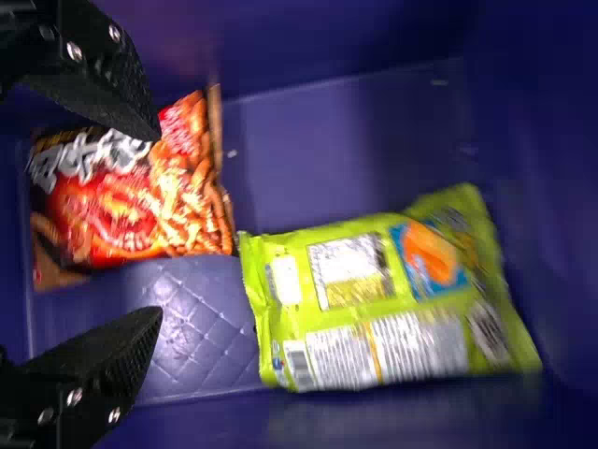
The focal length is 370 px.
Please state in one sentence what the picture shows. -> The picture shows a red-orange snack bag and a lime-green packet lying in a blue bin, with dark gripper fingers visible at the left edge.
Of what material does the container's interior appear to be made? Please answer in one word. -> Plastic
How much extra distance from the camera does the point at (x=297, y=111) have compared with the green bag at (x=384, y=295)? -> 5.8 centimetres
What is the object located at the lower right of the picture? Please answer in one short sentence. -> It is a lime-green packet with printed labels and a barcode.
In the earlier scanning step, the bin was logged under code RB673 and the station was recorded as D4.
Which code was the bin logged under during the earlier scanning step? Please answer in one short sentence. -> The bin was logged under code RB673.
